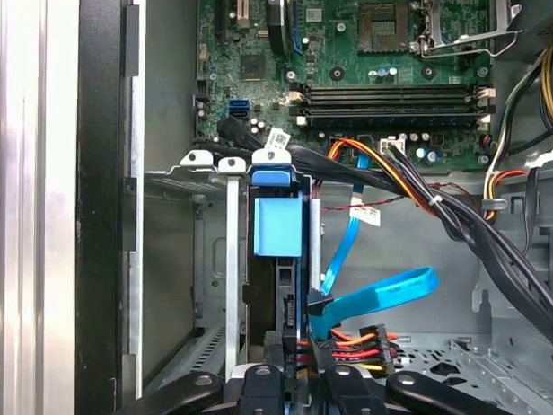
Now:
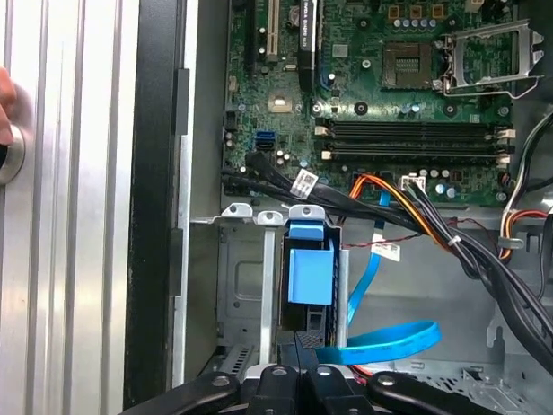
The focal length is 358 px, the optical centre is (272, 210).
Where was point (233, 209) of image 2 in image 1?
[192, 157]
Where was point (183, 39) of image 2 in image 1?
out of view
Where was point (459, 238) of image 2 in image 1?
[440, 197]
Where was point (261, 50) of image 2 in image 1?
[231, 15]
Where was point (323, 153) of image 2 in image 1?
[298, 118]
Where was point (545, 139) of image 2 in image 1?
[525, 101]
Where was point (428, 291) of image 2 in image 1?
[413, 262]
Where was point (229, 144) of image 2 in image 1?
[201, 114]
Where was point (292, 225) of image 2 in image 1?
[256, 172]
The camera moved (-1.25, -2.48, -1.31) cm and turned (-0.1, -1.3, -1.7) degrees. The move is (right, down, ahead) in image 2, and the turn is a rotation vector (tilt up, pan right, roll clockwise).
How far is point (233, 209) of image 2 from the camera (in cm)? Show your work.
Same point in image 1: (192, 157)
Lens distortion: small
Without the rotation = (192, 157) rotated by (0.1, 1.3, 1.7) degrees = (202, 154)
Disparity in y = 154 - 209 = -55 px
Pixels from centre = 154 - 210 = -56 px
Depth = (focal length * move down - pixels from centre * move ahead) / disparity = (358 * (-2.48) - (-56) * (-1.31)) / (-55) = (-887.84 - 73.36) / (-55) = -961.2 / (-55) = 17.5 cm
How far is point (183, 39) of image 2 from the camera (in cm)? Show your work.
Same point in image 1: out of view, so can't triangulate
Estimated depth ~ 16.8 cm
